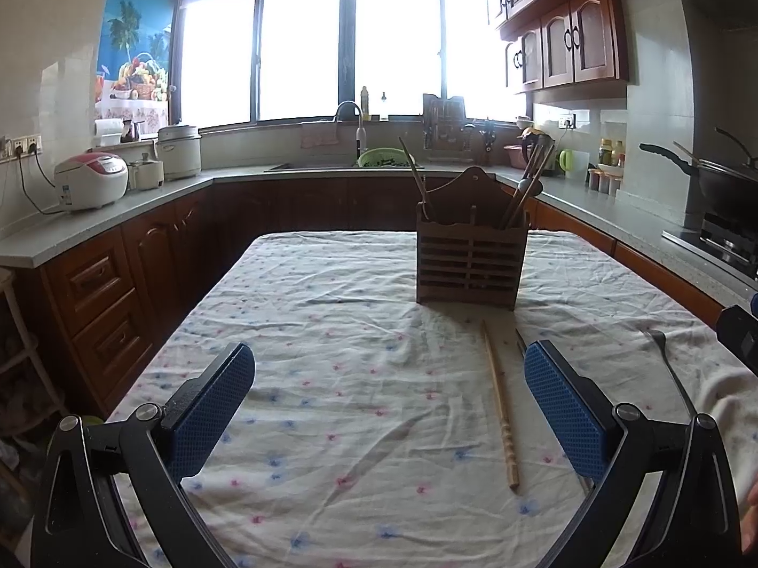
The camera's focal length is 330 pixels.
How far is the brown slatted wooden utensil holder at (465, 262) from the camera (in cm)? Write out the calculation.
Real size ≈ 14.3 cm
Opposite edges: (417, 252), (522, 260)
Size in pixels = √((522 − 417)² + (260 − 252)²) = 105 px
Depth = focal length × real size ÷ size in pixels = 330 × 14.3 ÷ 105 = 44.9 cm
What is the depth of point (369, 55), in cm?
201.0
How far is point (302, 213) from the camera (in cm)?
158.1
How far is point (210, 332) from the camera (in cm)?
36.6
